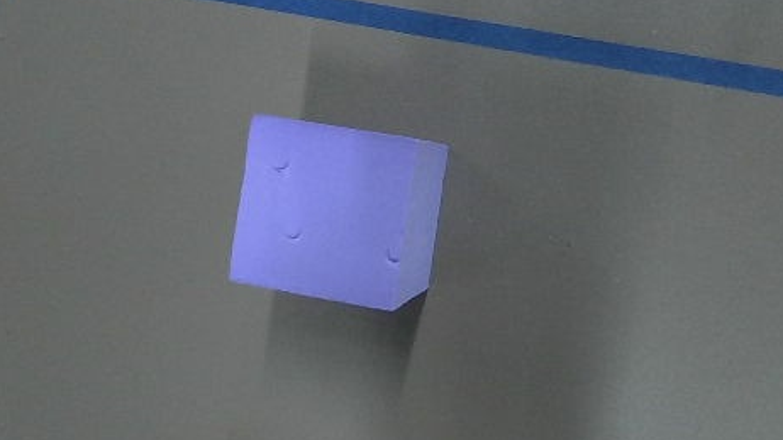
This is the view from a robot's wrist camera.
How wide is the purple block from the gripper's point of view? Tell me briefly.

7.8 centimetres or so.

